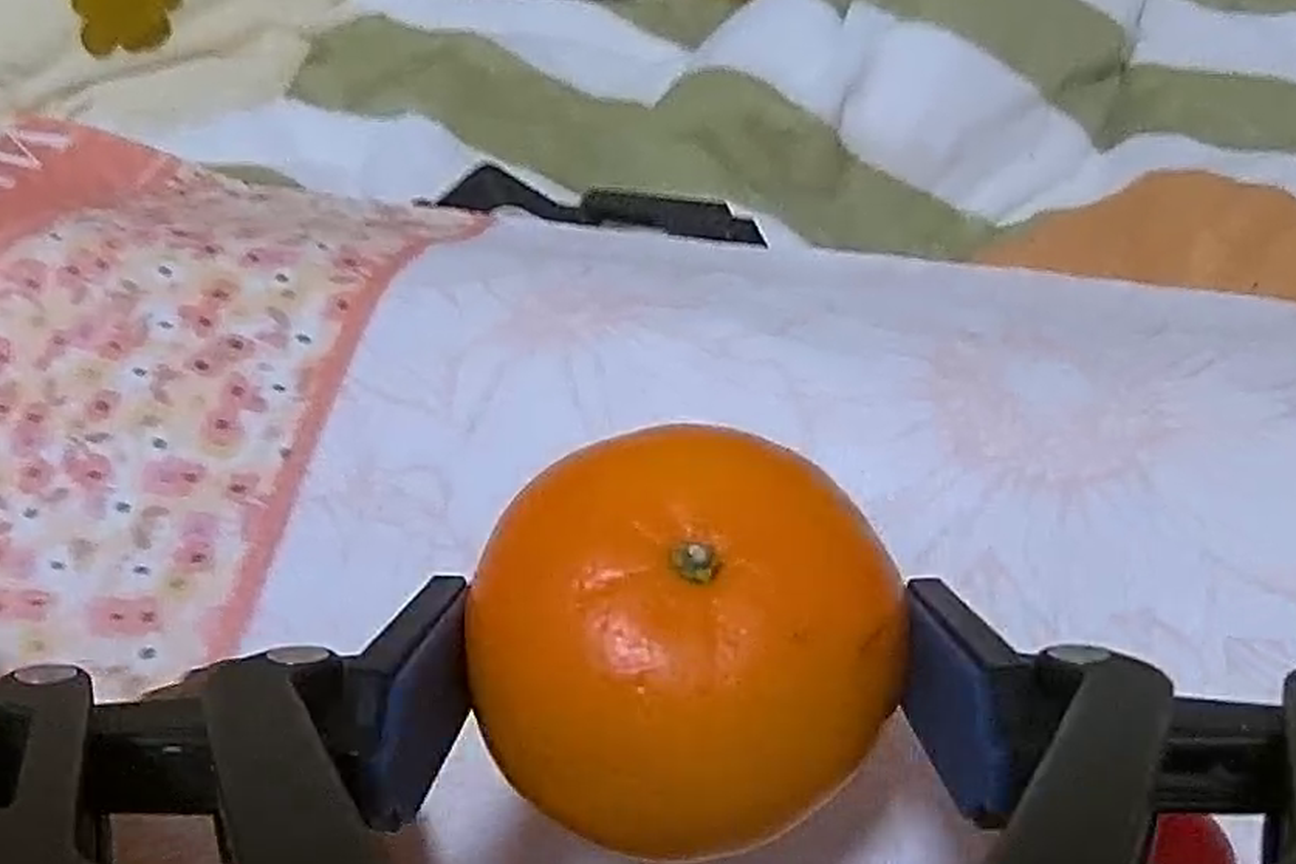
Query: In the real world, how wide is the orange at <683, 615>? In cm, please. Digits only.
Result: 5.0
